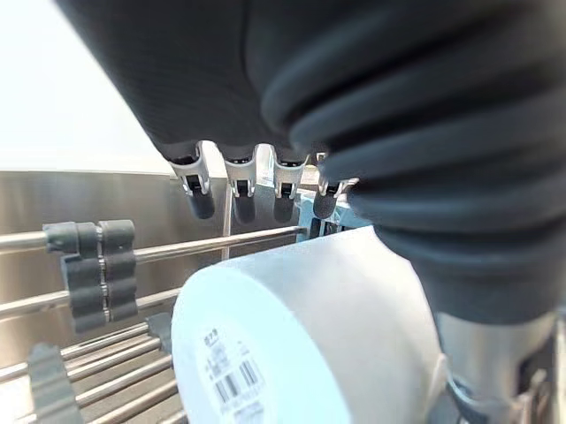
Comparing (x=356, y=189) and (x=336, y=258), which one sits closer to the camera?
(x=356, y=189)

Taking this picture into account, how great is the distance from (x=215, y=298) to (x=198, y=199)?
3.11 inches

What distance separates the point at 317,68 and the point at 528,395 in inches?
3.79

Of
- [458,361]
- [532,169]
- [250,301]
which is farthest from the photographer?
[250,301]

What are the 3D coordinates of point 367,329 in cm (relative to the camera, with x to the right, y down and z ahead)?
(2.3, 3.2, 7.8)

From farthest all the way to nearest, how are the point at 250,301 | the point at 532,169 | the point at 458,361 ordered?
the point at 250,301 → the point at 458,361 → the point at 532,169

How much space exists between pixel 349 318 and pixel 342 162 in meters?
0.045

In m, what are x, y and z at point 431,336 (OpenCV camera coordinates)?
(0.045, 0.037, 0.084)

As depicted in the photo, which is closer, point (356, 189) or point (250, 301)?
point (356, 189)

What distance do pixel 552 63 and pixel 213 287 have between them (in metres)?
0.104

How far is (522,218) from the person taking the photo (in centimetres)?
5.1

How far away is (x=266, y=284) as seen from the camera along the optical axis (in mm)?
94

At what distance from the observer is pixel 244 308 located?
0.094 meters

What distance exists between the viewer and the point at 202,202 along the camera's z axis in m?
0.163

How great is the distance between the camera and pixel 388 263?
0.327 ft

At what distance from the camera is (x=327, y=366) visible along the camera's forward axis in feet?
0.221

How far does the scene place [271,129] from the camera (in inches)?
2.98

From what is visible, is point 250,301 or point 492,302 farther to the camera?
point 250,301

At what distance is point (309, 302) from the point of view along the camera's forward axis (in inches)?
3.15

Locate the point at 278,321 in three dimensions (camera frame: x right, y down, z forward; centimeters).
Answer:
(-0.3, 3.1, 8.1)

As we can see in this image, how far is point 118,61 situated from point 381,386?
0.104 meters

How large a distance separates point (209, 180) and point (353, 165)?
111 mm

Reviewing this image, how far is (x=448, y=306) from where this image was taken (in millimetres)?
64
